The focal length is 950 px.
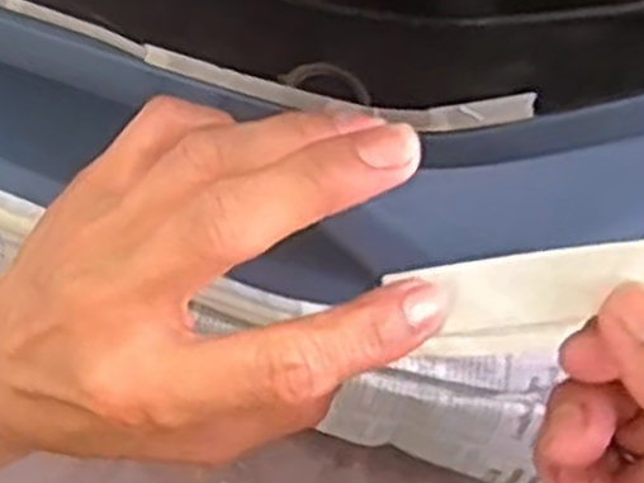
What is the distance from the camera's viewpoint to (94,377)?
24.1 centimetres

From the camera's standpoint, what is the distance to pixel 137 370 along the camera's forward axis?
0.788 ft

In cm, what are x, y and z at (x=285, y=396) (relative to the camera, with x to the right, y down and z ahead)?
(-1.0, 3.8, 23.9)

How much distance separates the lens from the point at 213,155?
24.5cm

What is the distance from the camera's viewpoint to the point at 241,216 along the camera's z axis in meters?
0.223

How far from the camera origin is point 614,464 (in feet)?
0.922

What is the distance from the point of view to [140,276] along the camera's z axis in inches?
9.25

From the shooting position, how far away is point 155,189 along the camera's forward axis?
0.248m

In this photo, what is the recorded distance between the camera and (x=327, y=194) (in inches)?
8.99

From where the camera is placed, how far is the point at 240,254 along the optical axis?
0.228m
